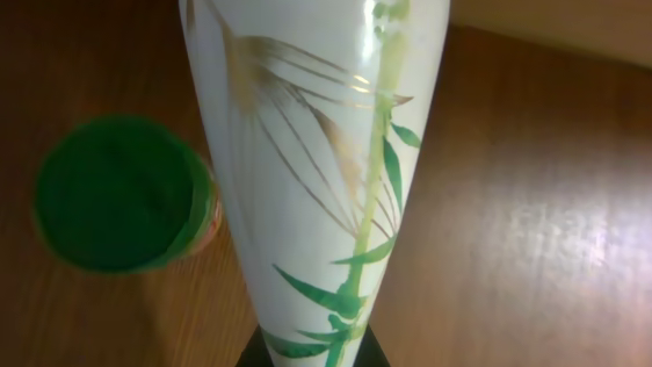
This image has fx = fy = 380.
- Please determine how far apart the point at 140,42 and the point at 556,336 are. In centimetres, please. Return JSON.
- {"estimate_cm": 34}
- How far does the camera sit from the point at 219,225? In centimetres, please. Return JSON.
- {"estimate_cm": 23}
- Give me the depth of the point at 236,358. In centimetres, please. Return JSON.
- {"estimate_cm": 23}
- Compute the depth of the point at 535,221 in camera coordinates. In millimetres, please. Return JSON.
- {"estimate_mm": 260}
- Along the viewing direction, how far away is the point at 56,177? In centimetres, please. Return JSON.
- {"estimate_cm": 15}
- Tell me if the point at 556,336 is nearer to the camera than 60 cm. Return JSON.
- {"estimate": true}
